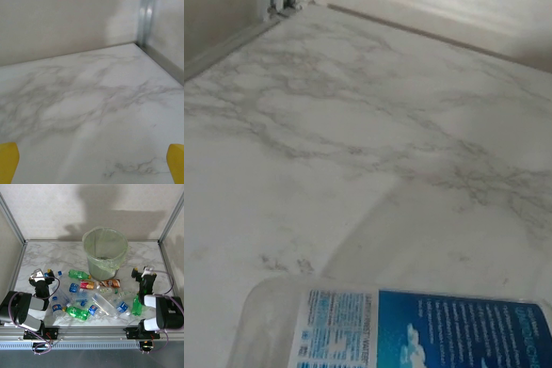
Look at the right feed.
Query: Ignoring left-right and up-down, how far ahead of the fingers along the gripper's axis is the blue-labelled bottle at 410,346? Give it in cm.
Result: 1.7 cm.
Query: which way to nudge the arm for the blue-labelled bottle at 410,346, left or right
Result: Right.
